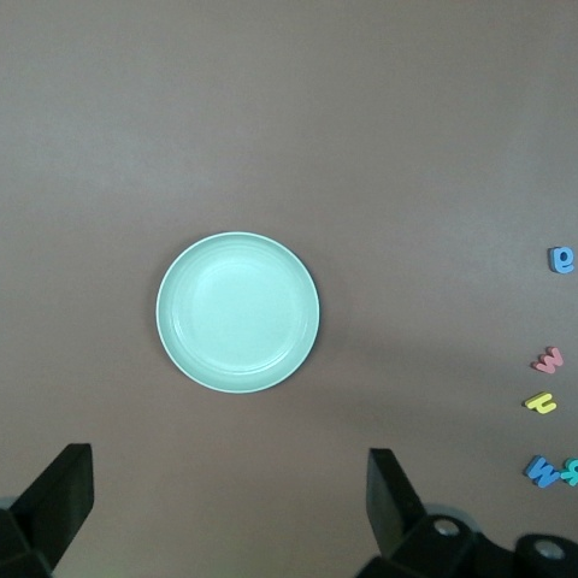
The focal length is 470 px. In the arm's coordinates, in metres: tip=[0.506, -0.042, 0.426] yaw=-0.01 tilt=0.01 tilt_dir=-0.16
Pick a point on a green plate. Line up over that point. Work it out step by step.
Green plate: pixel (239, 311)
Going straight down, the gripper lands at: (250, 313)
Gap right in the picture ≈ -0.014 m
Gap up in the picture ≈ 0.004 m
Picture right, in the arm's axes = (cos(yaw), sin(yaw)) = (cos(-0.01), sin(-0.01)) = (1.000, -0.010)
Picture up, in the arm's axes = (-sin(yaw), cos(yaw)) = (0.010, 1.000)
Move = gap right × picture right + gap up × picture up = -0.014 × (1.000, -0.010) + 0.004 × (0.010, 1.000) = (-0.014, 0.004) m
New position = tip + move = (0.506, -0.042) + (-0.014, 0.004) = (0.492, -0.038) m
Length of the move = √((-0.014)² + 0.004²) = 0.015 m
Lined up before the move (within 0.02 m)? 0.015 < 0.02, so yes
